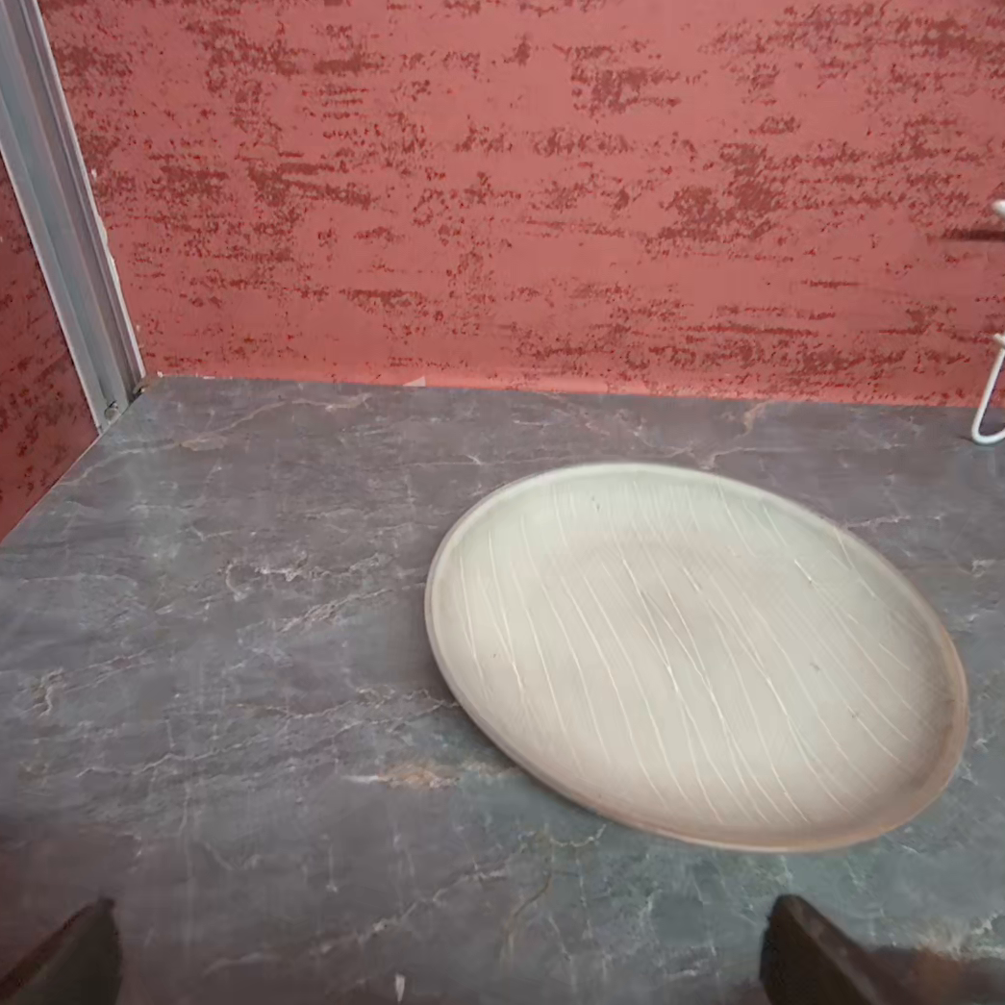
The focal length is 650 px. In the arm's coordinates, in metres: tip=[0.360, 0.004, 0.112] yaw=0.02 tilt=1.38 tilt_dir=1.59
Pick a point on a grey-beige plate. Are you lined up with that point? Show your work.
Grey-beige plate: at (689, 651)
Where the gripper would land if it went straight down: below the image
Error right in the image ≈ 0.102 m
Error up in the image ≈ 0.145 m
Image right, in the arm's axes = (cos(yaw), sin(yaw)) = (cos(0.02), sin(0.02)) = (1.000, 0.020)
Image up, in the arm's axes = (-sin(yaw), cos(yaw)) = (-0.020, 1.000)
Move = error right × image right + error up × image up = 0.102 × (1.000, 0.020) + 0.145 × (-0.020, 1.000) = (0.099, 0.147) m
Target = tip + move = (0.360, 0.004) + (0.099, 0.147) = (0.459, 0.151) m
Length of the move = √(0.099² + 0.147²) = 0.177 m
Lined up (within 0.02 m)? 0.177 ≥ 0.02, so no
